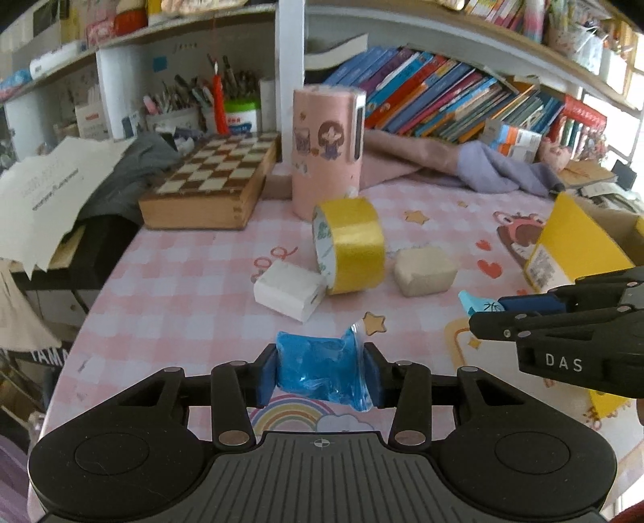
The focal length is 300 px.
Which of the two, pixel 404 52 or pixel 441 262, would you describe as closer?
pixel 441 262

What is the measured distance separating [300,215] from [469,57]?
2.227ft

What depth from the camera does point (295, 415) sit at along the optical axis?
0.198 meters

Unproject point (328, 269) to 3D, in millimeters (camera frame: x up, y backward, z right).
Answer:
(7, -264, 4)

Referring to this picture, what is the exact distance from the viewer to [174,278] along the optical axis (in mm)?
294

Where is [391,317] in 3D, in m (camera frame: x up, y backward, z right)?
(-0.036, -0.268, 0.062)

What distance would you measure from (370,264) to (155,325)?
0.203m

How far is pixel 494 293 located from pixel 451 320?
0.076 m

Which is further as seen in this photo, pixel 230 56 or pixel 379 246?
pixel 230 56

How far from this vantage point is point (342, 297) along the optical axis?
284 mm

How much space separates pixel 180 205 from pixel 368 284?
0.247 m

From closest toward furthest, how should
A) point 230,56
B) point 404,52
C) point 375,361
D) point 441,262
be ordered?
point 375,361, point 441,262, point 404,52, point 230,56

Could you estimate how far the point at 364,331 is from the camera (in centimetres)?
25.6

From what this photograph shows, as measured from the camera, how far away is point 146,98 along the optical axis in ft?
1.721

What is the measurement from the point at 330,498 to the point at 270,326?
0.217 meters

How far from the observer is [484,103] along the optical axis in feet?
1.666

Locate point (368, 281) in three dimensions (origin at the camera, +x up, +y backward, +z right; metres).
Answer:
(-0.003, -0.254, 0.038)

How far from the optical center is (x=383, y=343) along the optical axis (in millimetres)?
246

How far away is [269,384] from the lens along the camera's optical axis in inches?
4.39

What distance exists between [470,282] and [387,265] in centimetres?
9.7

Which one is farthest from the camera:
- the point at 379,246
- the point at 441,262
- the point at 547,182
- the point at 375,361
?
the point at 547,182

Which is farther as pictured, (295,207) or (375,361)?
(295,207)

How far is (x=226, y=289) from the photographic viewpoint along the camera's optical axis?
0.938 feet
